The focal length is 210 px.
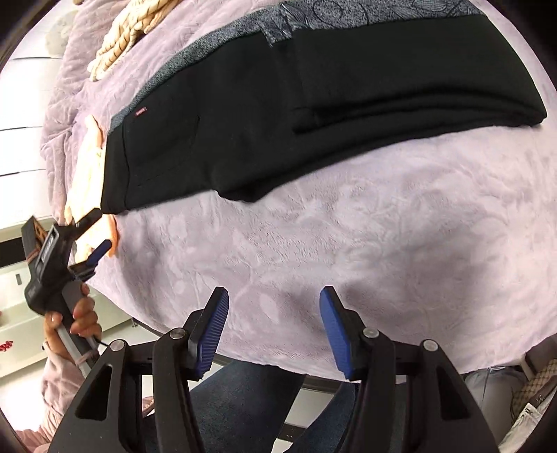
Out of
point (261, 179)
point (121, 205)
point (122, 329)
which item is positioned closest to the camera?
point (261, 179)

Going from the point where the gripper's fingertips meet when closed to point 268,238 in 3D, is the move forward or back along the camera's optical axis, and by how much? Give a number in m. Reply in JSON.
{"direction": "forward", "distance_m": 0.032}

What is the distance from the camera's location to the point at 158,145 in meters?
0.209

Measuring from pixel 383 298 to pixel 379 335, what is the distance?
0.064 metres

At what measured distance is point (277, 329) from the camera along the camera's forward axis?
0.174 metres

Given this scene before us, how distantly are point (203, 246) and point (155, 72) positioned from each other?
0.881 feet

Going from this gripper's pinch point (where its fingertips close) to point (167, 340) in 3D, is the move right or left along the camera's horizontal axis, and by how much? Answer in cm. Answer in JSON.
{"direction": "left", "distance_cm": 4.3}

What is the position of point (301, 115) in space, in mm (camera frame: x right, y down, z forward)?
(17, -77, 121)

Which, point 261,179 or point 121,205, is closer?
point 261,179

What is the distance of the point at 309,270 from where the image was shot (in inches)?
5.93

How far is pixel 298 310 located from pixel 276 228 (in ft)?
0.215

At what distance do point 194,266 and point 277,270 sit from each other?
96 millimetres

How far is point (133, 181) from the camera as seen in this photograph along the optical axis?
0.237m

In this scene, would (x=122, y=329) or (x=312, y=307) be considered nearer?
(x=312, y=307)

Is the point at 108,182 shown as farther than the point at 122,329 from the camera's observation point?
No

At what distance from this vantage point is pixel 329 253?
0.141 m

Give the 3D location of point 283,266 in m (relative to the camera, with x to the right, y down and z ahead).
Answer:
(0.006, 0.023, 0.160)

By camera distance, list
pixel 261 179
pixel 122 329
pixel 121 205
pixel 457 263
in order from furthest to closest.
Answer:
pixel 122 329
pixel 121 205
pixel 261 179
pixel 457 263

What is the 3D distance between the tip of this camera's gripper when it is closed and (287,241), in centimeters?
4.2

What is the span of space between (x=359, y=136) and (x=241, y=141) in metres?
0.094

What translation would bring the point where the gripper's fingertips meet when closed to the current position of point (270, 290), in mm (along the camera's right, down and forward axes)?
(-5, 8, 41)

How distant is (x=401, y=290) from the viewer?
0.398 feet

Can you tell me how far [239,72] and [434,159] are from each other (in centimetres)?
17.6

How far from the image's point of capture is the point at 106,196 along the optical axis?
0.878 feet

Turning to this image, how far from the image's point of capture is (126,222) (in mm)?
269

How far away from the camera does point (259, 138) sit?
0.152 metres

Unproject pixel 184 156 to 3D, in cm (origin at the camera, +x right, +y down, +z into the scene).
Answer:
(-9.2, -8.0, 19.3)
